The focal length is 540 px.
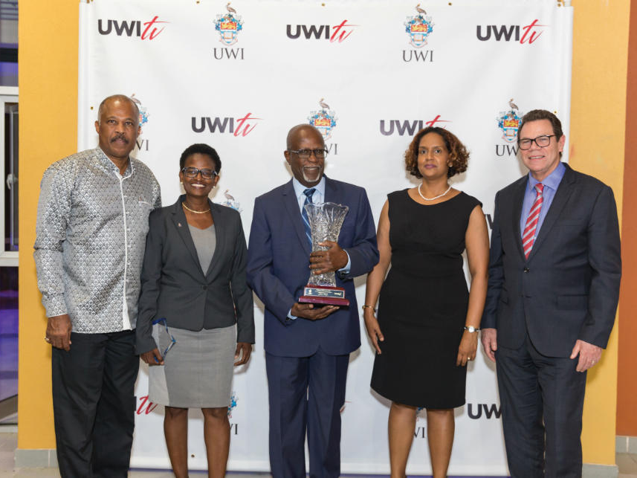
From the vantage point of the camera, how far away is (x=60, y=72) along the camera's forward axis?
10.7 ft

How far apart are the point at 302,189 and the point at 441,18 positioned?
1436mm

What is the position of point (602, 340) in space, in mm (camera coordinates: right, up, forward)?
(1131, -406, 2128)

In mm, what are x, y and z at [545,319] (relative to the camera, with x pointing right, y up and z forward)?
(943, -334, 2224)

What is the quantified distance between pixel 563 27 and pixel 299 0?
1.54 metres

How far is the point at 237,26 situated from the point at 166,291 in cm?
167

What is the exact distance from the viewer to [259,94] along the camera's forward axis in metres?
3.20

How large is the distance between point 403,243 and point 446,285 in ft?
0.92

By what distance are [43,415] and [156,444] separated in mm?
733

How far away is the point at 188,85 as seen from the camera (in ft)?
10.5

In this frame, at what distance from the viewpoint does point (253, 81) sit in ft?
10.5

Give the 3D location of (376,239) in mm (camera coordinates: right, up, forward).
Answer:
(285, -4, 2632)

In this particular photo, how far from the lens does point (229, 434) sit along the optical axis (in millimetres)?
2608

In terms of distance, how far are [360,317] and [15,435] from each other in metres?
2.58

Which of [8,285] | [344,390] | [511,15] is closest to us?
[344,390]

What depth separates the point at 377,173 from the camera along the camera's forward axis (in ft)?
10.6

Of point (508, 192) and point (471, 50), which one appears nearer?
point (508, 192)

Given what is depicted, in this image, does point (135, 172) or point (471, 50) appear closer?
point (135, 172)

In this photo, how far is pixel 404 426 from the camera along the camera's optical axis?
8.60 feet

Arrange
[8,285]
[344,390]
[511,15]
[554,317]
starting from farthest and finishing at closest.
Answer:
1. [8,285]
2. [511,15]
3. [344,390]
4. [554,317]

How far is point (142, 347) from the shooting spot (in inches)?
94.6

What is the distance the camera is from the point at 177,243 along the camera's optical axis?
245cm

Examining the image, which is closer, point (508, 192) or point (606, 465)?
point (508, 192)
